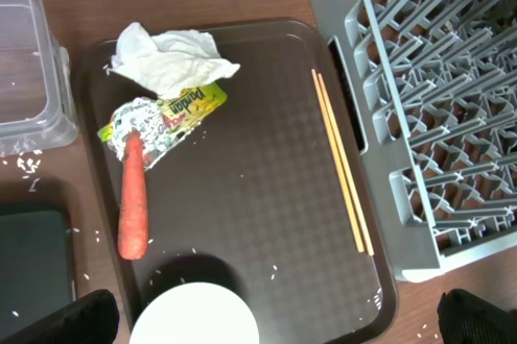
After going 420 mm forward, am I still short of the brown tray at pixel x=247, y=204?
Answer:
No
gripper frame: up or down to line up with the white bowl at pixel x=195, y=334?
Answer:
Down
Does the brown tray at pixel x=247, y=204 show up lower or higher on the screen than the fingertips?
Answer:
Higher
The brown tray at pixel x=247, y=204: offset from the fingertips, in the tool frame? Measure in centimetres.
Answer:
4 cm left; 12 cm down; 27 cm forward
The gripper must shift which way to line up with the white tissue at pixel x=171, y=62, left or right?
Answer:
Left
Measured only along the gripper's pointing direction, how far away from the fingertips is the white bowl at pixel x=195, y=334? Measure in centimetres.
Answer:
18 cm
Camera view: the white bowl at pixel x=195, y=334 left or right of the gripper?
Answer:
Left
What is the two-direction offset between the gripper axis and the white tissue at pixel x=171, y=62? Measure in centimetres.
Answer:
12 cm left; 3 cm up
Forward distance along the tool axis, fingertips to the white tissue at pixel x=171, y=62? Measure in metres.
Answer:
0.32 m
